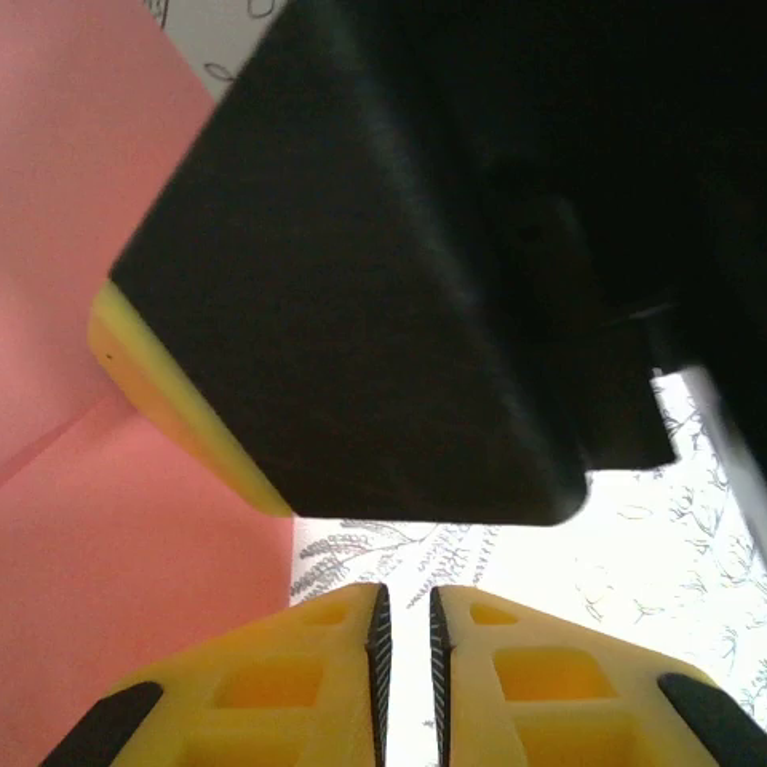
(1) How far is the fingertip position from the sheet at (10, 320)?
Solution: 0.074 m.
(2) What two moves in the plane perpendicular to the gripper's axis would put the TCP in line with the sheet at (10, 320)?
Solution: Left 0.060 m, then up 0.040 m.
